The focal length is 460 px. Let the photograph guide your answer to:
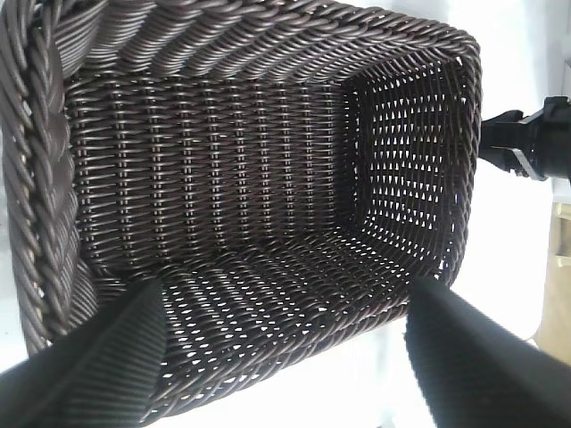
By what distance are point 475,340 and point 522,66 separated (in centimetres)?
57.0

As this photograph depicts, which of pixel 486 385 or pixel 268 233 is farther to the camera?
pixel 268 233

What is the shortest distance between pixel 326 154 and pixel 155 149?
0.473ft

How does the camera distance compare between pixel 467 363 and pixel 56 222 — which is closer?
pixel 467 363

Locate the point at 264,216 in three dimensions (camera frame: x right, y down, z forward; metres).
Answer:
(-0.020, 0.011, 0.350)

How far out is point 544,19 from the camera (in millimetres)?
585

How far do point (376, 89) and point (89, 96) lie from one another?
0.700 ft

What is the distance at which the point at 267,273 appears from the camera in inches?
12.60

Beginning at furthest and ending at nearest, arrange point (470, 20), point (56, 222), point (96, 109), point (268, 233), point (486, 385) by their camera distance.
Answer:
point (470, 20), point (268, 233), point (96, 109), point (56, 222), point (486, 385)

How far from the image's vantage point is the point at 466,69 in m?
0.309

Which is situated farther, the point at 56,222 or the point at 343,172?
the point at 343,172

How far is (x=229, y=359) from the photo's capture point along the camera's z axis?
0.234 metres

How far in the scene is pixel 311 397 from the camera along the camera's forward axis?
43.8 centimetres

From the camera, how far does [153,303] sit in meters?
0.100

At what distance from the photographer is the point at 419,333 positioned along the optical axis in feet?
0.392

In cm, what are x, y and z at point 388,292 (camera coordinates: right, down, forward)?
(6.8, 6.4, 32.4)

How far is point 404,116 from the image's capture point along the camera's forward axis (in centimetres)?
35.6

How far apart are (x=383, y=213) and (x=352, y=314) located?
12.1 cm

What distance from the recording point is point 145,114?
28.4 centimetres

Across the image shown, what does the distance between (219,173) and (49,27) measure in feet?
0.557

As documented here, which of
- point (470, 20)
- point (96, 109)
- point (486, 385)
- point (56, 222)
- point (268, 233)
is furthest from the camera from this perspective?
point (470, 20)

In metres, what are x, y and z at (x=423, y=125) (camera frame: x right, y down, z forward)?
(0.099, -0.057, 0.345)

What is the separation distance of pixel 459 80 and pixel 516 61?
304 mm
